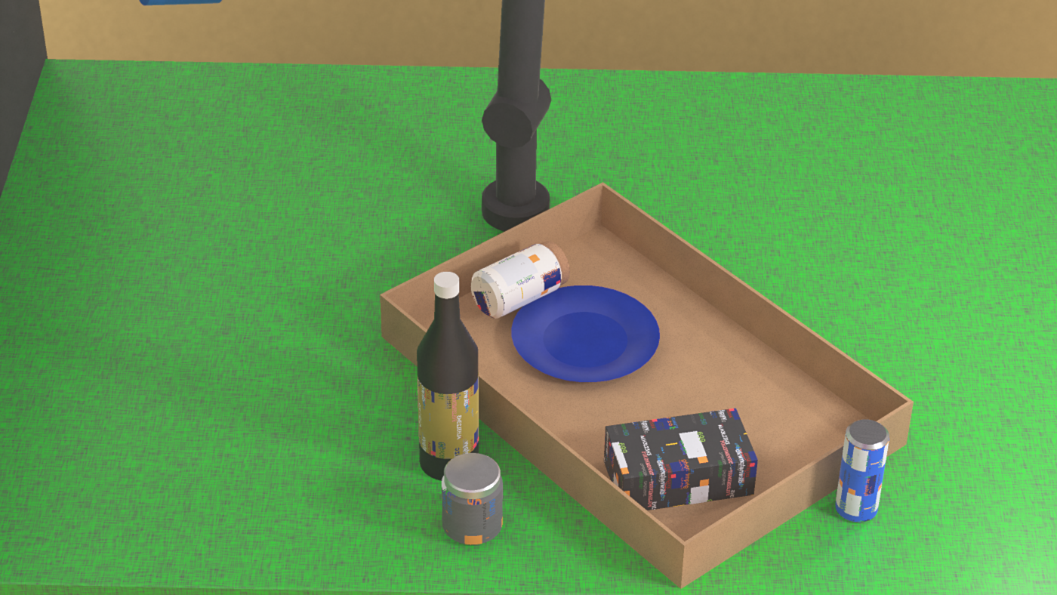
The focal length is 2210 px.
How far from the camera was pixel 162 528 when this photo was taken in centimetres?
274.4

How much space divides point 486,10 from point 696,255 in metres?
2.206

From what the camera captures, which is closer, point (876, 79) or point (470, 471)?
point (470, 471)

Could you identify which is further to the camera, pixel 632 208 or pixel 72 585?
pixel 632 208

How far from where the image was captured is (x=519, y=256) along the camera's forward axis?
3.027 metres

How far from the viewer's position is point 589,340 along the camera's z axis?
301.6cm

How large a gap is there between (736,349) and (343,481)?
0.579 m

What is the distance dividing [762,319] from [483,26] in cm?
223.9

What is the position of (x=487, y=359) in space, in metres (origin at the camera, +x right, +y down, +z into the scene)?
(-0.056, 0.084, 2.990)

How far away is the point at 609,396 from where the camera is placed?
293.6cm

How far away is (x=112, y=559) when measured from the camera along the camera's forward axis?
2.703 m

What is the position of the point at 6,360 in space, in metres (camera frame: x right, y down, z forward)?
(-0.703, 0.085, 2.981)

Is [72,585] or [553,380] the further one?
[553,380]

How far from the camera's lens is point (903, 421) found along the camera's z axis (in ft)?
9.315

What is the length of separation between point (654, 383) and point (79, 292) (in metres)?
0.816

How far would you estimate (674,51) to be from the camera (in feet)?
16.514

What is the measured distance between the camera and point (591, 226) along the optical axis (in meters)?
3.208

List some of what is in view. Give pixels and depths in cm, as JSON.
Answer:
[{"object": "jar", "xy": [519, 279], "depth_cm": 300.2}, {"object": "can", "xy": [861, 470], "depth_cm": 270.5}]
